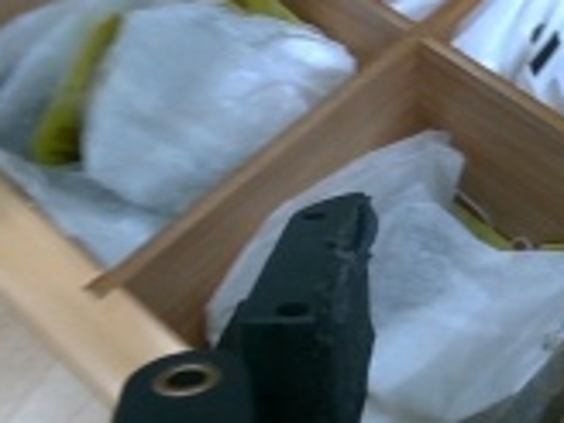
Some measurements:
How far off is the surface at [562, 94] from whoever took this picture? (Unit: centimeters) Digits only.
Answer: 12.9
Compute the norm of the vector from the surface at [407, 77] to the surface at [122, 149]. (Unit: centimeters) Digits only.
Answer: 5.5
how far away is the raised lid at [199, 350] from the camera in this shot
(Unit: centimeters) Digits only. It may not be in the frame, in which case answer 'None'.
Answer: None
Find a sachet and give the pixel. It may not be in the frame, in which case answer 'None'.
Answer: [479, 318]
